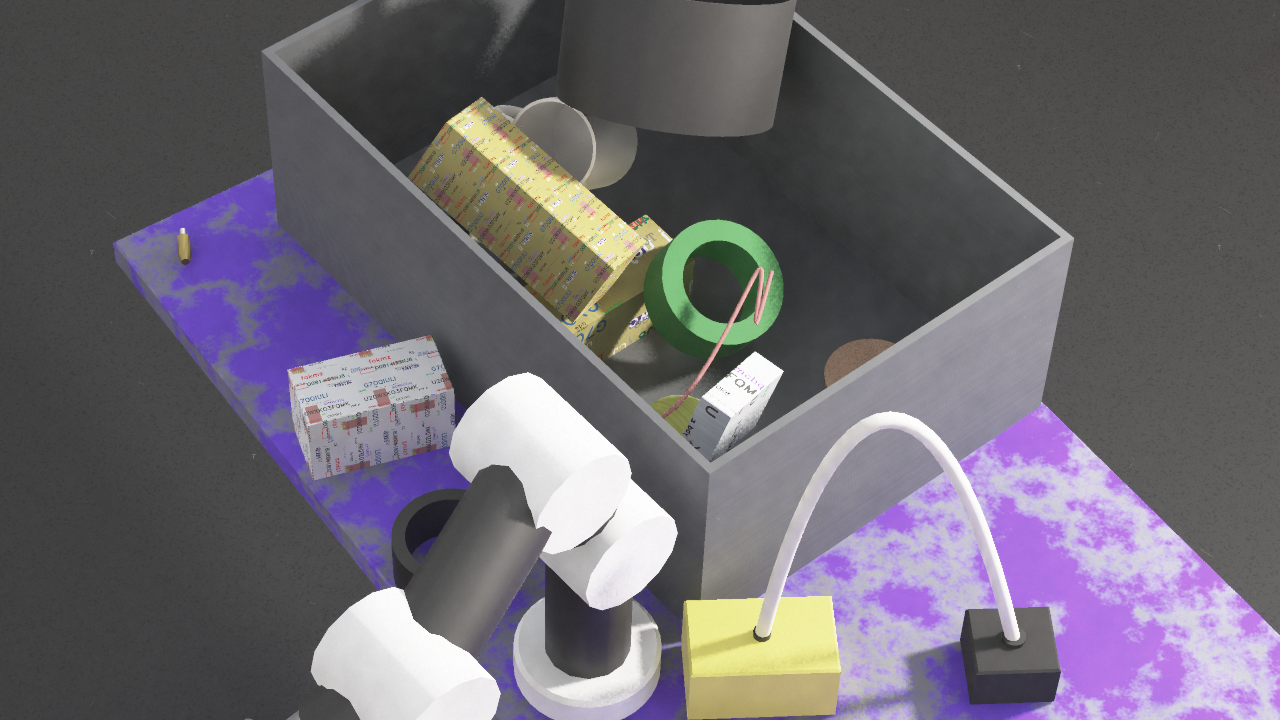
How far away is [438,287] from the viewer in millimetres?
2547

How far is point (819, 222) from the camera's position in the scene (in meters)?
2.78

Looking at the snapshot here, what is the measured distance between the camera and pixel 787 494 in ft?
7.95

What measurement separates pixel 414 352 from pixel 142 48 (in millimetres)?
1444

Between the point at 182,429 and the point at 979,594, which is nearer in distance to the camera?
the point at 979,594

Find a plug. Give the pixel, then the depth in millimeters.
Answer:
[184,247], 2730 millimeters

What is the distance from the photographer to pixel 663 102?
2525mm

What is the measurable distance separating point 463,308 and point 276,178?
0.29 metres

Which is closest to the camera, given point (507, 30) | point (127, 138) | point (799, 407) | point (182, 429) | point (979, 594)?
point (799, 407)

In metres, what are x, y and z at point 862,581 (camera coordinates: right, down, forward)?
(0.188, 0.187, 2.520)

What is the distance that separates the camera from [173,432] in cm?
346.9

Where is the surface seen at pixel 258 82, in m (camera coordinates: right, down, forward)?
(-0.492, -0.358, 3.848)

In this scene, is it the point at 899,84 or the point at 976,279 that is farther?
the point at 899,84

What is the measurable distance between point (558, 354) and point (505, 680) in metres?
0.27

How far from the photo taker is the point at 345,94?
270.4 cm

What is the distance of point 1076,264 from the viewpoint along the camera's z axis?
3679mm

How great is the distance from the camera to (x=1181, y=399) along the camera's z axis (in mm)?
3542

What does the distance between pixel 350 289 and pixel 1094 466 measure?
0.69 m
